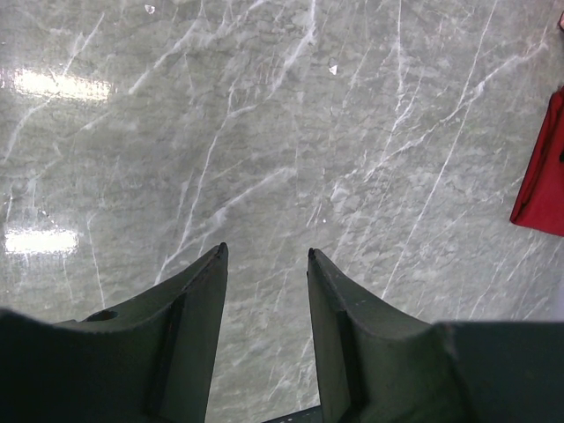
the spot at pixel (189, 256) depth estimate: 13.0 inches.
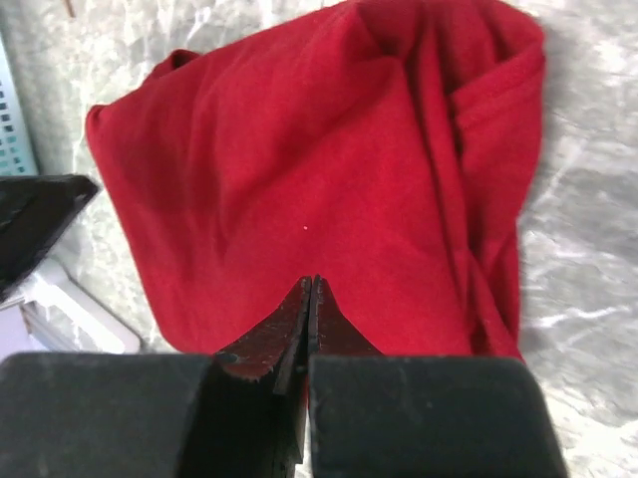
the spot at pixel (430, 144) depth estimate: 6.2 inches.
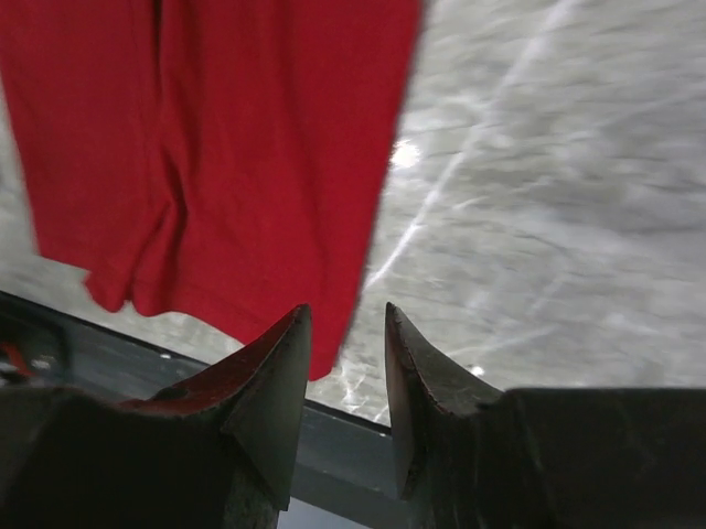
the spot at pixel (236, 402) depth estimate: 2.7 inches.
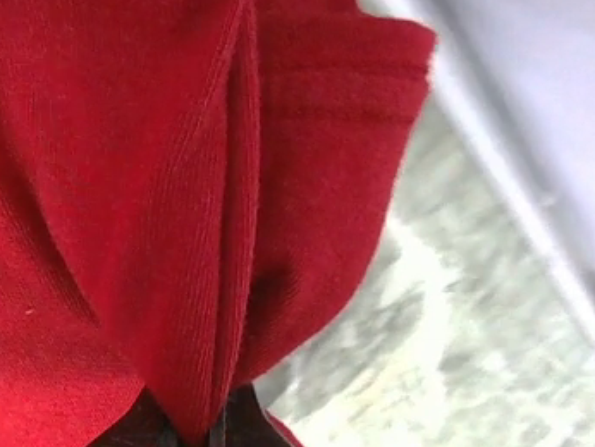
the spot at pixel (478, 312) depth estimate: 10.2 inches.
